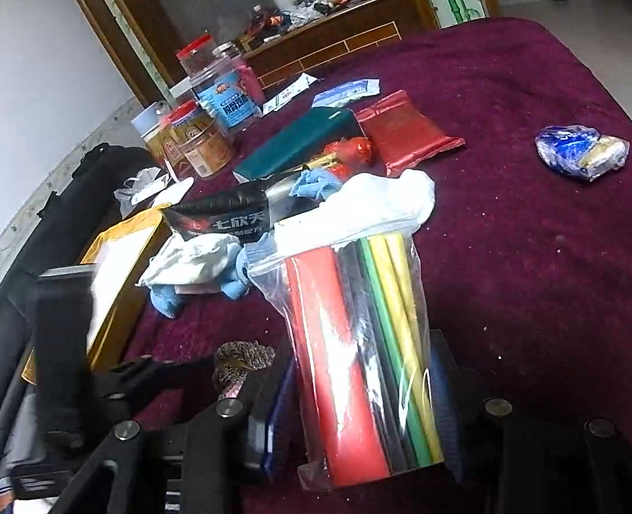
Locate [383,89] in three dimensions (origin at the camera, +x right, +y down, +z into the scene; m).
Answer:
(0.105, -0.275, 0.526)

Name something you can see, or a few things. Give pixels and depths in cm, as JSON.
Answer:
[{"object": "teal box", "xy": [295, 141], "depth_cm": 39.4}, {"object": "blue-and-white packet", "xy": [581, 150], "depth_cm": 19.7}, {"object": "red pouch", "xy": [406, 134], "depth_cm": 34.6}]

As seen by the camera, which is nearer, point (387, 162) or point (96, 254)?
point (387, 162)

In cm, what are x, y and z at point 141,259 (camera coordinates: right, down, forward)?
(-23.0, 0.4, 42.4)

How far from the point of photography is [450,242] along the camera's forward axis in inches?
9.86

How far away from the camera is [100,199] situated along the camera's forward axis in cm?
140.7

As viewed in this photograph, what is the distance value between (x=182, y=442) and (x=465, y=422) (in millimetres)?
68

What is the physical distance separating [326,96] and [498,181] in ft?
1.320

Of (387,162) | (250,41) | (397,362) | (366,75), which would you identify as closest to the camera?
(397,362)

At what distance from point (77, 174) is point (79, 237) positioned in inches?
14.59

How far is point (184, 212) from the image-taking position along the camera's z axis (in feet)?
0.960

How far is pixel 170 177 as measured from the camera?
70.8 cm

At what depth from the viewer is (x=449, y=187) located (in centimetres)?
29.2

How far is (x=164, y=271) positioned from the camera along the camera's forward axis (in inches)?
12.78

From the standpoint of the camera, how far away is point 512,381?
0.530ft

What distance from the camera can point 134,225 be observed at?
1.865 ft

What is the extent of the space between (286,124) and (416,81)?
9.66 inches

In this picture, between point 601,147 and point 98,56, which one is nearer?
point 601,147
